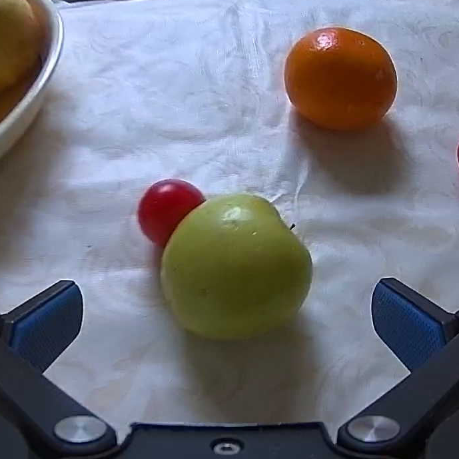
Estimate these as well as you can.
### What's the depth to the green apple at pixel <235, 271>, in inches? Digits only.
6.3

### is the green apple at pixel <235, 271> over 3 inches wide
No

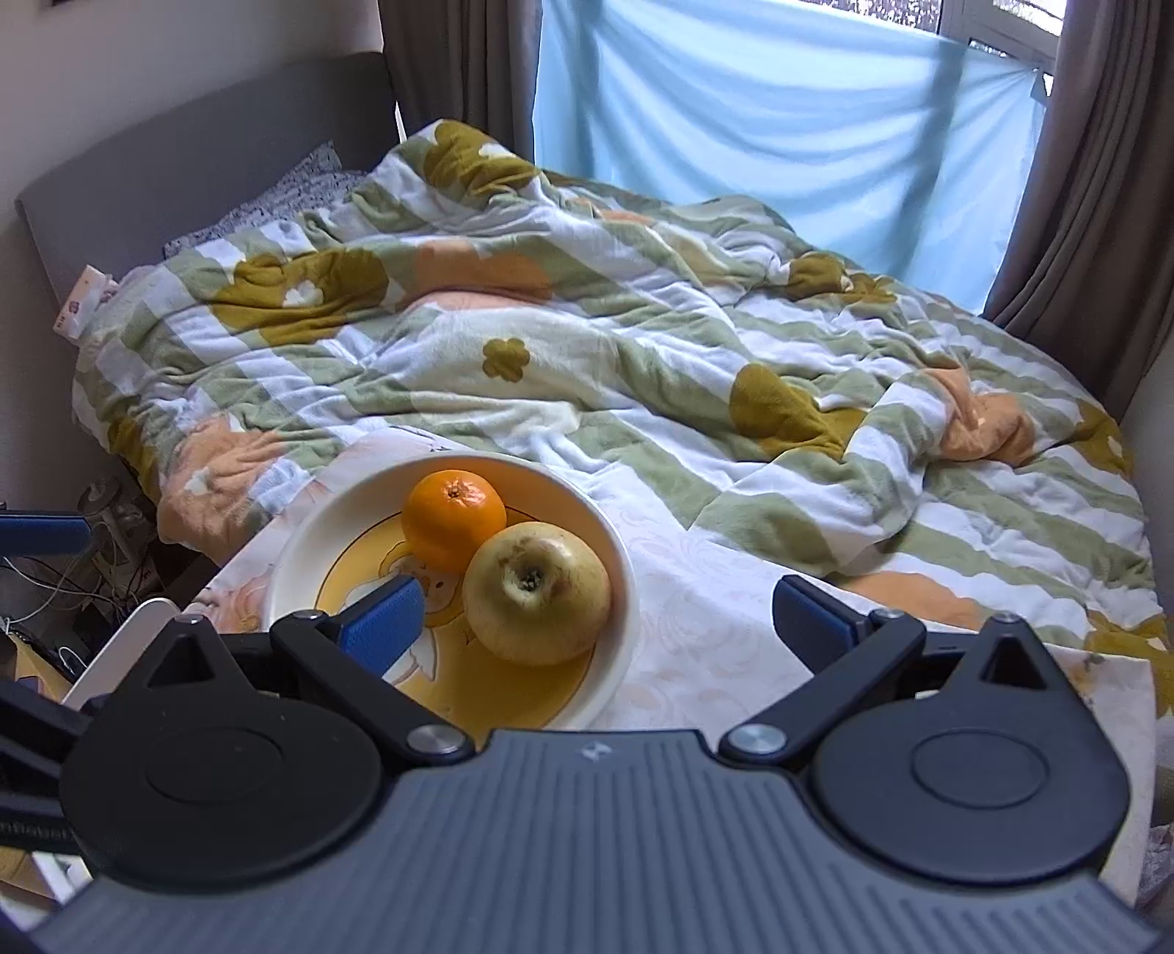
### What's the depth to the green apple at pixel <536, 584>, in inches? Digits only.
9.3

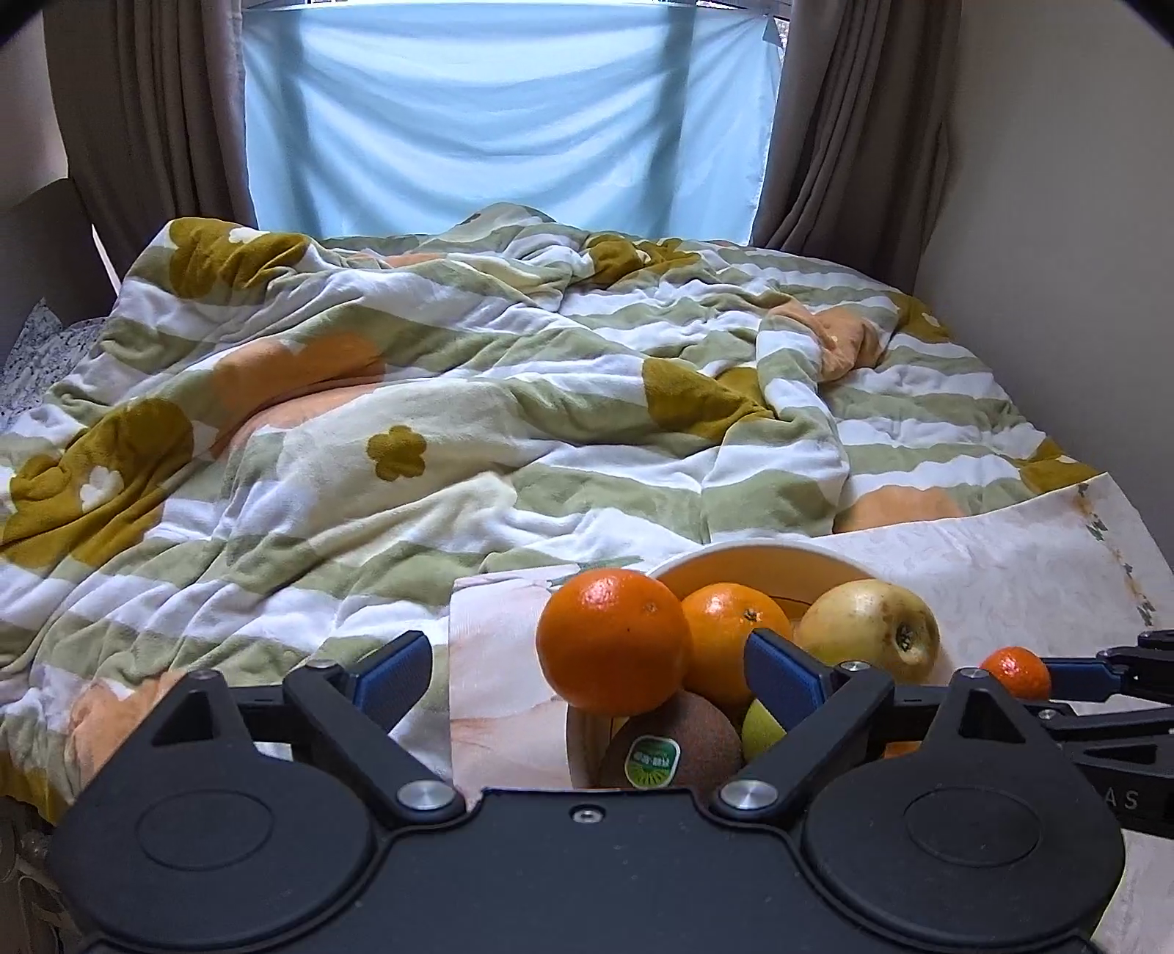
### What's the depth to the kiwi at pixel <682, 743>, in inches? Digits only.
7.0

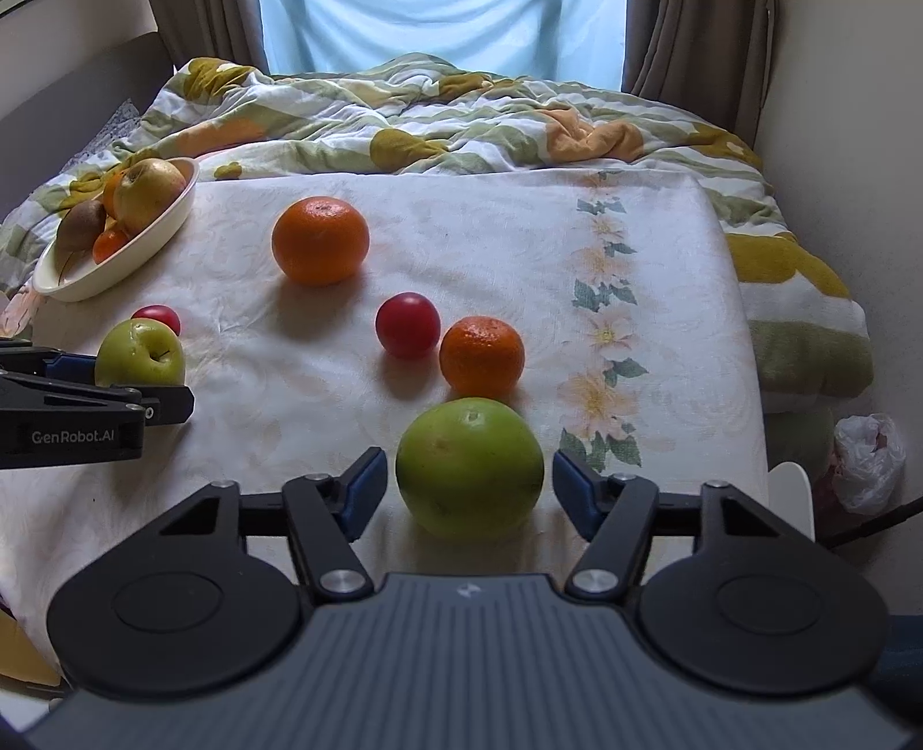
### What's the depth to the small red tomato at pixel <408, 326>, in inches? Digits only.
7.6

